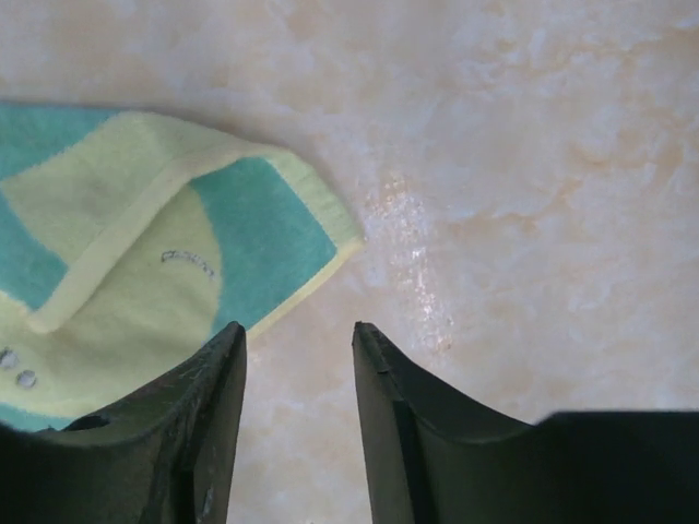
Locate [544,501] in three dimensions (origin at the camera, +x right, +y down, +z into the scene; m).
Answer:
(0.017, 0.021, 0.041)

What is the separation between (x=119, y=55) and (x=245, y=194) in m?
0.09

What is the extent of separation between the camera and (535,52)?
24.4cm

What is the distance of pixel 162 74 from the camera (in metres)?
0.23

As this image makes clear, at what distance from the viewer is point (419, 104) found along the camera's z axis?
0.24m

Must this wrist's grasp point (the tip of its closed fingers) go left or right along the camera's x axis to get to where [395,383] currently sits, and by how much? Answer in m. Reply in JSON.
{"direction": "right", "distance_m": 0.024}

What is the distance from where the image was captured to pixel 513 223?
0.851 feet

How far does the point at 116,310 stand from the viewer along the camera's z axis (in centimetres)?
24.5

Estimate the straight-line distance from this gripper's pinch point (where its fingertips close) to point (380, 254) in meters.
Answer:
0.11

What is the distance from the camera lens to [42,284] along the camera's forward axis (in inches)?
9.33

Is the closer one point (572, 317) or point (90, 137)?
point (90, 137)

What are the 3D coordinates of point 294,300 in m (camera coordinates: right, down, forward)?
(-0.030, 0.021, 0.254)

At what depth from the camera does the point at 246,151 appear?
237 mm

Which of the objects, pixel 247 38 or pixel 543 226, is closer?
pixel 247 38

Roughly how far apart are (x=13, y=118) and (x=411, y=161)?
201mm

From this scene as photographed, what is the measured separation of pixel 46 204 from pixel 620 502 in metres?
0.27

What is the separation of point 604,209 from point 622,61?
0.07 m

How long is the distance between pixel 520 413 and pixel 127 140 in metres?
0.26

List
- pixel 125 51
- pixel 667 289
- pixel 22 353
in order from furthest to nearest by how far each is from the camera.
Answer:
pixel 667 289, pixel 22 353, pixel 125 51

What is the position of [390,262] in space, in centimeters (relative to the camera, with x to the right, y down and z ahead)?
(2.1, 0.0, 25.6)

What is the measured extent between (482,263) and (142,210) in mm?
182

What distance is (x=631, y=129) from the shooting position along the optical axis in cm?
25.7

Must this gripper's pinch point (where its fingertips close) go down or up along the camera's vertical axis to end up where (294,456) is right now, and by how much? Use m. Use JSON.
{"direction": "down", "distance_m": 0.092}

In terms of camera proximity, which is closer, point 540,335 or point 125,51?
point 125,51

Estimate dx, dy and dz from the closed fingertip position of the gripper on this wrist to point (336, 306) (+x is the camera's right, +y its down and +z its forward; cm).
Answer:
(0.8, 0.3, 10.9)

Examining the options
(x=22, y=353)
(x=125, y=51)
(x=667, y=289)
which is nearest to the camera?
(x=125, y=51)

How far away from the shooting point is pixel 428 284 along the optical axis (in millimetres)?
261
